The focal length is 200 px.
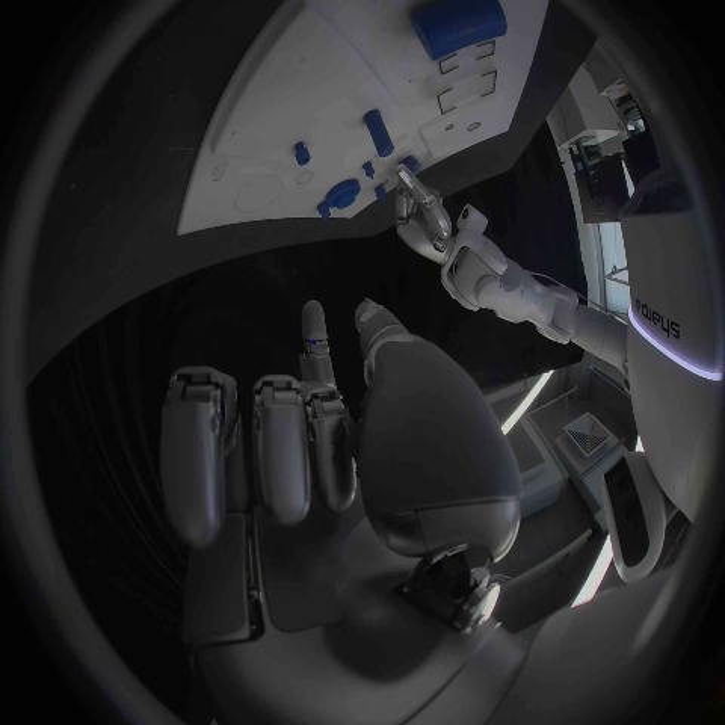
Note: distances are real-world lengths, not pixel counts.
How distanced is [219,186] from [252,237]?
165 millimetres

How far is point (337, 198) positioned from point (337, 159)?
9.5 centimetres

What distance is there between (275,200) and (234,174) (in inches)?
3.49

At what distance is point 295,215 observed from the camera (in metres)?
0.302

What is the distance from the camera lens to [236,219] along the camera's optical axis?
0.214m

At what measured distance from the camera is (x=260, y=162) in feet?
0.494

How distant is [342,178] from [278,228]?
13.8cm

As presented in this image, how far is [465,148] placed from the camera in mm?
285

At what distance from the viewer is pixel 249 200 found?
0.196 meters

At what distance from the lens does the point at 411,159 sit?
0.253 metres

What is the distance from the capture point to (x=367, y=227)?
24.10 inches

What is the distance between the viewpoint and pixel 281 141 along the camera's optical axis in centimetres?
12.6

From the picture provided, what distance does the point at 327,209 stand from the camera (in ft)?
1.023

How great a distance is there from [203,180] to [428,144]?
298 mm

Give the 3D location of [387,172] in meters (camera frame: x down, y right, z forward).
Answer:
(-0.266, 0.053, 0.298)

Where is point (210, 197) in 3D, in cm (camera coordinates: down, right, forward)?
(-13.5, -15.0, 14.9)

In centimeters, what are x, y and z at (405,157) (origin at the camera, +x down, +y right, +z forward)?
(-25.7, 7.6, 25.4)

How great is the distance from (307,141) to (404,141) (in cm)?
15.2
